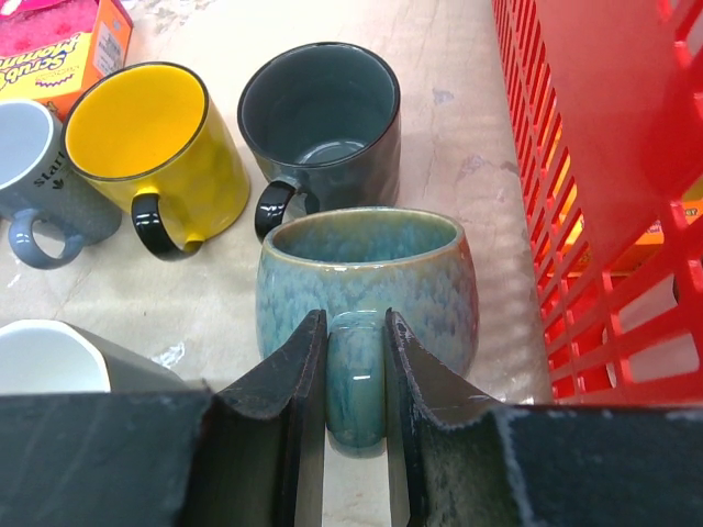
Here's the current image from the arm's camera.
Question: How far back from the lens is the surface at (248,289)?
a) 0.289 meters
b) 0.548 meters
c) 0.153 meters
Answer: a

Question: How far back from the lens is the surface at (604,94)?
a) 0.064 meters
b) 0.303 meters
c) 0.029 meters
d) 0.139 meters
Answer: d

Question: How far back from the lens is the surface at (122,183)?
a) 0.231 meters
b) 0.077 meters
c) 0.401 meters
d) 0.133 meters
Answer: a

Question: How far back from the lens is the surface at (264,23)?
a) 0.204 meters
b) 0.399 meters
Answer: b

